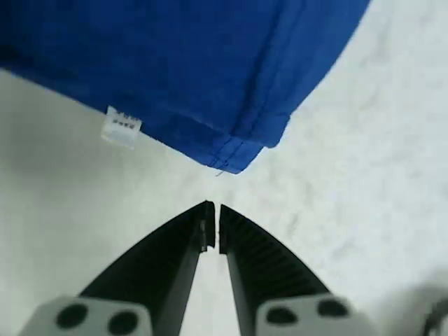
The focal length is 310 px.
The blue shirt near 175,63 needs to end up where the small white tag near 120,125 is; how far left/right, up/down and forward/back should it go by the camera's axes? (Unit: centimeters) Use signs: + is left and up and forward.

[+2.8, -2.5, +1.3]

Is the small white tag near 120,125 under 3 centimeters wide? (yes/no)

Yes

